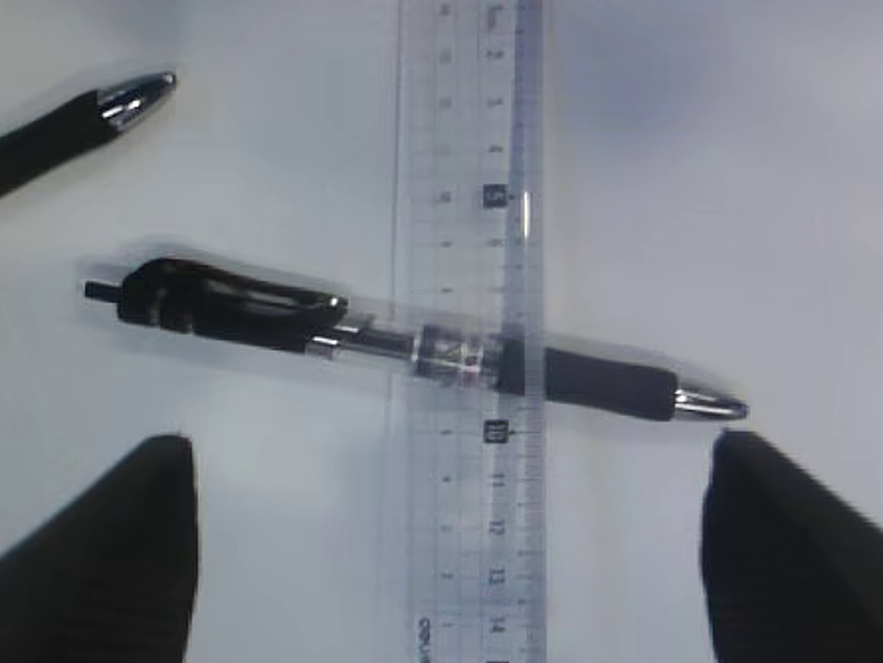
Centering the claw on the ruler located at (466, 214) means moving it 0.2 inches right and 0.1 inches up.
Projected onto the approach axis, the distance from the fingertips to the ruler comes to 3.9 inches.
